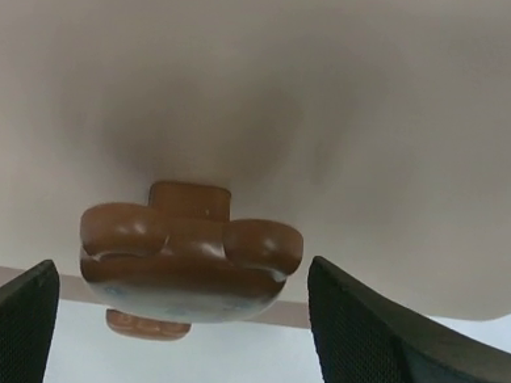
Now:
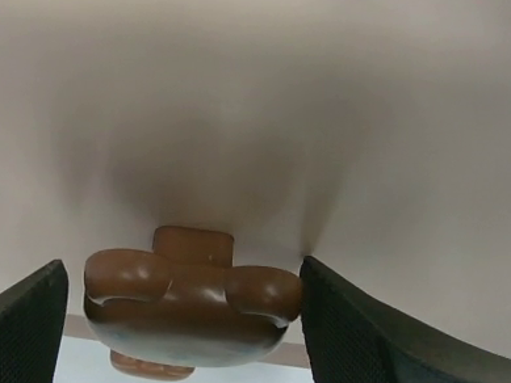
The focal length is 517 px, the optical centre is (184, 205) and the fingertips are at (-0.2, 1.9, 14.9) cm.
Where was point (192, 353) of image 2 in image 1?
[189, 308]
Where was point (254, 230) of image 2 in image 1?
[251, 185]
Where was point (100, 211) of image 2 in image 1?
[94, 168]
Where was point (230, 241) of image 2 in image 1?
[227, 196]
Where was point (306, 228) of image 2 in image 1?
[303, 185]
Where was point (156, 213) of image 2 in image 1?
[152, 168]
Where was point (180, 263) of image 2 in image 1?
[177, 217]
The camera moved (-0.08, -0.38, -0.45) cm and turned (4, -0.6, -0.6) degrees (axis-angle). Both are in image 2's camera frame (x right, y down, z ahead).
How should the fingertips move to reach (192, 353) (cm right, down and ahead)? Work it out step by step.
In image 1: (189, 308)
Lens distortion: small
Without the rotation = (189, 308) rotated by (-4, 0.6, 0.6) degrees = (193, 346)
Parallax in y = 346 - 353 = -7 px, too small to triangulate
Depth by eye: about 13.4 cm
Right of the camera = (x - centre x) * depth / focal length = (192 - 184) * 13.4 / 517 = 0.2 cm
Down from the camera = (y - centre y) * depth / focal length = (353 - 205) * 13.4 / 517 = 3.8 cm
From the fingertips = (right, down, depth) - fingertips = (0.2, 3.8, 13.4) - (-0.2, 1.9, 14.9) = (0.4, 1.9, -1.5) cm
Is that point where the fingertips would close? maybe
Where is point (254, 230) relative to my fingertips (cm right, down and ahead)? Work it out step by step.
In image 1: (251, 185)
Lens distortion: small
Without the rotation = (251, 185) rotated by (-4, 0.6, 0.6) degrees = (257, 222)
Parallax in y = 222 - 230 = -8 px, too small to triangulate
Depth by eye: about 13.4 cm
Right of the camera = (x - centre x) * depth / focal length = (254 - 184) * 13.4 / 517 = 1.8 cm
Down from the camera = (y - centre y) * depth / focal length = (230 - 205) * 13.4 / 517 = 0.6 cm
From the fingertips = (right, down, depth) - fingertips = (1.8, 0.6, 13.4) - (-0.2, 1.9, 14.9) = (2.0, -1.3, -1.5) cm
Is that point where the fingertips would close? no
